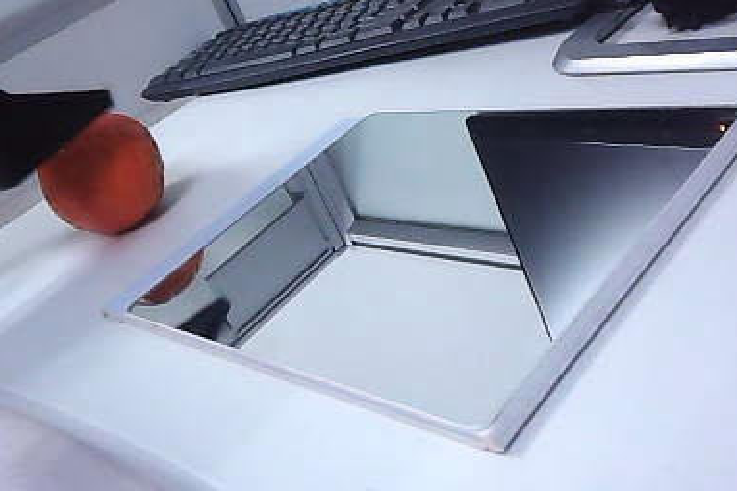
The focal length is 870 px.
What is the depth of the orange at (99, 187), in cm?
53.4
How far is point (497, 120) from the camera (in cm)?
46.4
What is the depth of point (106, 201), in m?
0.53
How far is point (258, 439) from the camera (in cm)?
31.4
